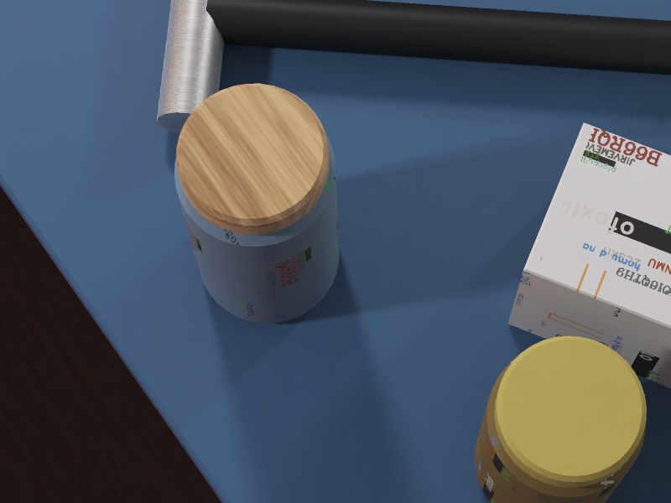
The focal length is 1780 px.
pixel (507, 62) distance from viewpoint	32.6 inches
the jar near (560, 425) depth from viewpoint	26.6 inches
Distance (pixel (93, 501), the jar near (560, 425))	32.5 inches
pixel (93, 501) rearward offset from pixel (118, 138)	24.0 inches
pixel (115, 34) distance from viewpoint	33.4 inches
